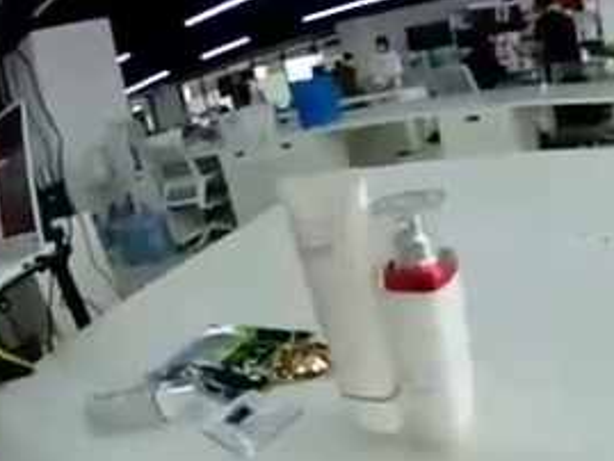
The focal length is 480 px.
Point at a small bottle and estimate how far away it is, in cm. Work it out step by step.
Location: (425, 320)
Endpoints: (386, 334), (465, 324)
Span in pixels = √((465 − 386)² + (334 − 324)²) = 80 px
Physical span ≈ 4.7 cm
Depth = focal length × physical span / span in pixels = 480 × 4.7 / 80 = 28.2 cm
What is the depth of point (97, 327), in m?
0.640
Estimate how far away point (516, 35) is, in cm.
416.4
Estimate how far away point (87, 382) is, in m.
0.491
